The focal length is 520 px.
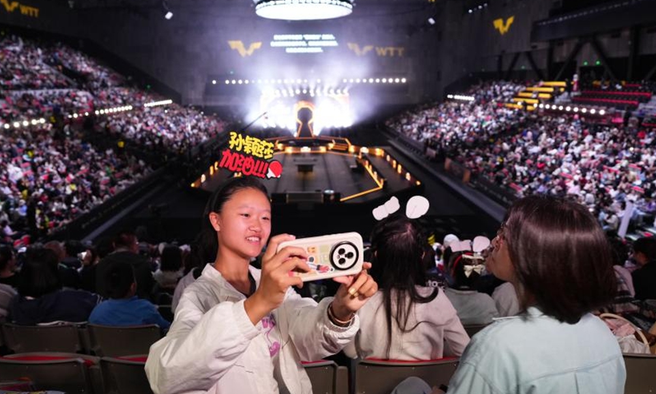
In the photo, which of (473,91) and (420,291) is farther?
(473,91)

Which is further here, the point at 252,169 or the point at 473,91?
the point at 473,91

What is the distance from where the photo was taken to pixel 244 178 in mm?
2194

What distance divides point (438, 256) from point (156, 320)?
6049 mm

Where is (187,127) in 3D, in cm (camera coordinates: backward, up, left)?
(-3210, 432, 875)

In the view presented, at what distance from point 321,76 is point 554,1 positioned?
61.1 feet

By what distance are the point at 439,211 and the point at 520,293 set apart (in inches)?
608

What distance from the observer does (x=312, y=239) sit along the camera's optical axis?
159cm

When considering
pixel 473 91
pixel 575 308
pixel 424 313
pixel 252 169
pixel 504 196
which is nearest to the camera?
pixel 575 308

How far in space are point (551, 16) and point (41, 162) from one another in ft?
82.3

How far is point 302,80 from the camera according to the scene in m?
42.1

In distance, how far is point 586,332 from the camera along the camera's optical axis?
5.02 ft

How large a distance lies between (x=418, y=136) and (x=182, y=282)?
93.7 ft

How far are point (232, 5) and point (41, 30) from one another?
547 inches

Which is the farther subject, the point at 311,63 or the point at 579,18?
the point at 311,63

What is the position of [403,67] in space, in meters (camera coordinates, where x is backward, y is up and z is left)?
(-42.71, 10.44, -6.11)

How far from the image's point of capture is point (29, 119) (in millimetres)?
19949

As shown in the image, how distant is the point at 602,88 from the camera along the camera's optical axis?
23.0 m

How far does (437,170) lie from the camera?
22.7m

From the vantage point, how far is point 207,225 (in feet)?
7.51

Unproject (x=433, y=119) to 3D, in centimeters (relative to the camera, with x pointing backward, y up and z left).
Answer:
(-3395, 496, -679)

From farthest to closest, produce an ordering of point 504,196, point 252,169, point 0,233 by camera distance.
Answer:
point 504,196 → point 0,233 → point 252,169

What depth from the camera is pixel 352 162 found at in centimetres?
2515
